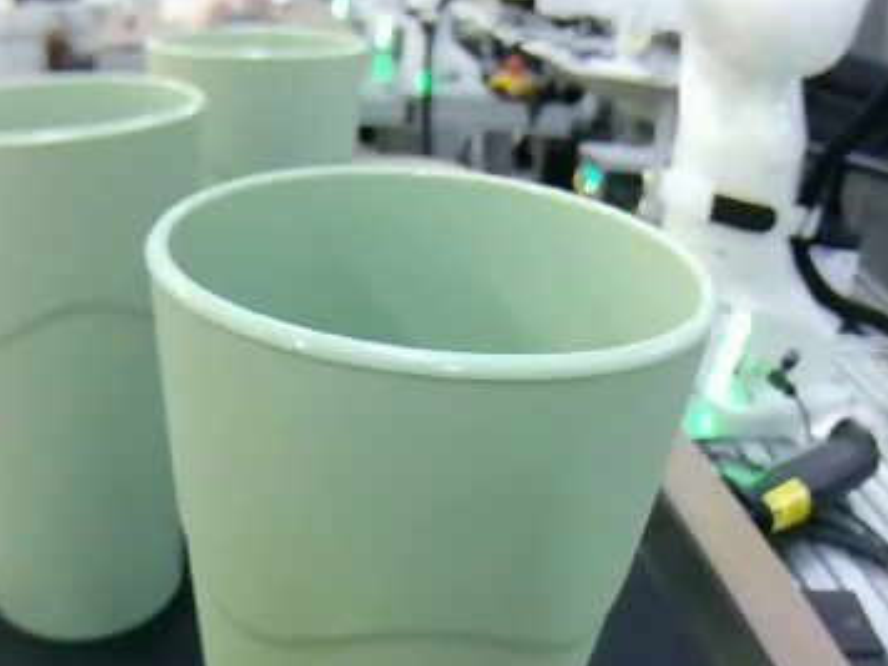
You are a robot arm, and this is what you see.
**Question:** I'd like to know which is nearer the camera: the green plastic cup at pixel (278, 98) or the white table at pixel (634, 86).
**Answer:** the green plastic cup

